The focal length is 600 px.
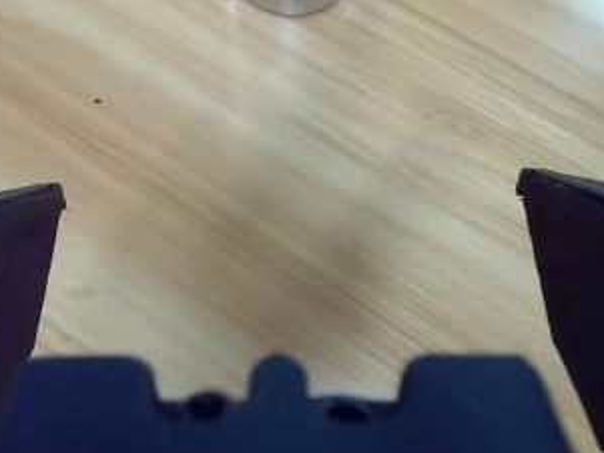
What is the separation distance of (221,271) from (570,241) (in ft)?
0.597

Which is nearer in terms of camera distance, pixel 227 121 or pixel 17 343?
pixel 17 343

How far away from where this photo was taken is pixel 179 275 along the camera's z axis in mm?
263

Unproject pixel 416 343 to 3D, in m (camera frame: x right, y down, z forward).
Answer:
(0.049, 0.051, 0.261)

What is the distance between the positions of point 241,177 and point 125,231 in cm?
5.8

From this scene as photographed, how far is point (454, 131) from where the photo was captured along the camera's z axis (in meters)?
0.285

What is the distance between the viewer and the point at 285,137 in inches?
11.04

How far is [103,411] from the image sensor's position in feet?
0.179

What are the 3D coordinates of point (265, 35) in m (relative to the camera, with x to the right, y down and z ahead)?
(-0.018, -0.095, 0.293)

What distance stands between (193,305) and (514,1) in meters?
0.219

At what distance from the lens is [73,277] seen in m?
0.260

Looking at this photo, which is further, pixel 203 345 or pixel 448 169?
pixel 448 169

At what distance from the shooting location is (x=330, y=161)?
0.279 m

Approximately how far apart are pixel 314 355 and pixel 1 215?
0.599 feet

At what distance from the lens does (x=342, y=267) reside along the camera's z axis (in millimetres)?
267

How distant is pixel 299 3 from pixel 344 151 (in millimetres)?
76

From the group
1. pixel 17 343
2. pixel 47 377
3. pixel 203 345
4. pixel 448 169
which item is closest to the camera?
pixel 47 377

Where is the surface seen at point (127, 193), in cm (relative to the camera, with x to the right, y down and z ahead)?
(-8.0, -1.5, 27.0)

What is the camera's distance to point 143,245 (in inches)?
10.44

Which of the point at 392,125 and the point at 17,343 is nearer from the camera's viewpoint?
the point at 17,343

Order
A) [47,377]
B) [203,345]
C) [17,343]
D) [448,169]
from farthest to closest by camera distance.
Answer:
1. [448,169]
2. [203,345]
3. [17,343]
4. [47,377]

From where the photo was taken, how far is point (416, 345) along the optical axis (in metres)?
0.260

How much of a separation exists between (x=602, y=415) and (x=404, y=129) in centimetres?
20.7
